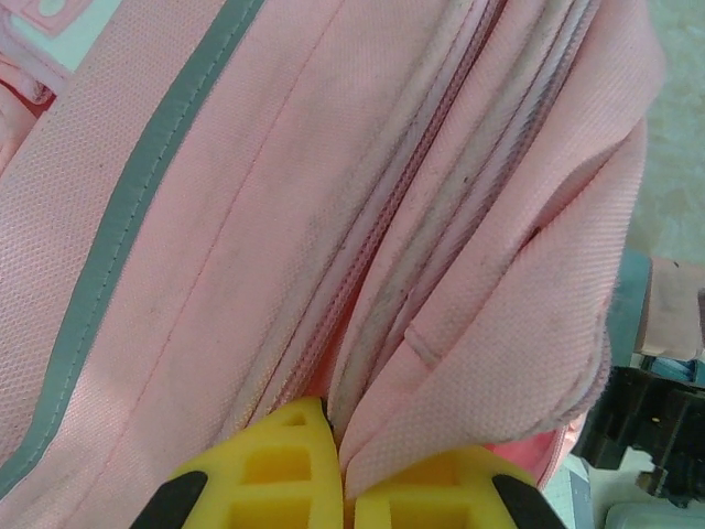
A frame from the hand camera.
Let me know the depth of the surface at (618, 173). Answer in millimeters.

71

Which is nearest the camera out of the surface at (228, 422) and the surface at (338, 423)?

surface at (338, 423)

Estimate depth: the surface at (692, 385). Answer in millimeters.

247

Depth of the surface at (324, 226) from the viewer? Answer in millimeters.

92

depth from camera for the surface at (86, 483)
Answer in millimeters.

119

